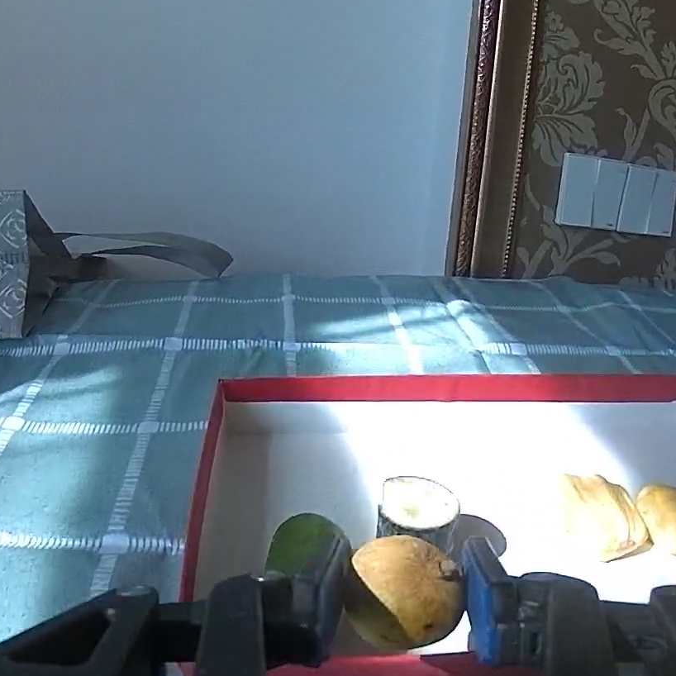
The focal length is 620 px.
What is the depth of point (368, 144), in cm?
65.8
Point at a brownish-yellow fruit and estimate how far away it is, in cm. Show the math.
Position in the image: (405, 596)
Edge pixels: (404, 535), (404, 649)
Span in pixels = 649 - 535 = 114 px
Real span: about 2.5 cm
Depth = focal length * real span / span in pixels = 620 * 2.5 / 114 = 13.6 cm
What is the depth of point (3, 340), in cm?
41.3
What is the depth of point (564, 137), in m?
0.666
